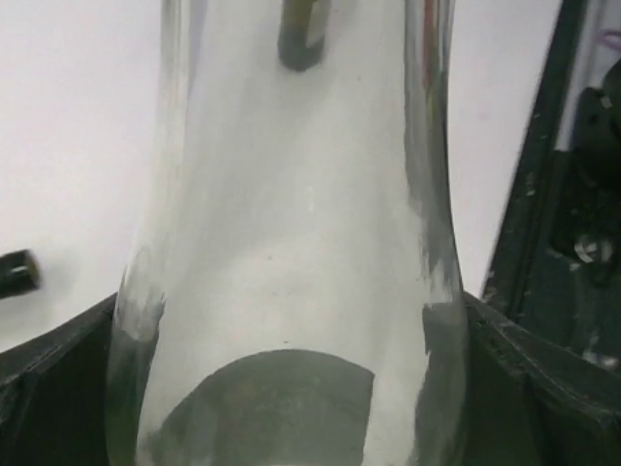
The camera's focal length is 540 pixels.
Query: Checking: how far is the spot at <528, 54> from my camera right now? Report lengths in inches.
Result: 22.3 inches
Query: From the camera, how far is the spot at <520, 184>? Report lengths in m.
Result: 0.491 meters
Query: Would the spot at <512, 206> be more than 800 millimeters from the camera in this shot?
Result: no
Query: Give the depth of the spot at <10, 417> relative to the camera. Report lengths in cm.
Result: 8.3 centimeters
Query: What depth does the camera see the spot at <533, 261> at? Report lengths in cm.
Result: 45.3 centimeters
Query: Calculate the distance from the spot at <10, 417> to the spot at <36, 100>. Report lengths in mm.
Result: 459 millimeters
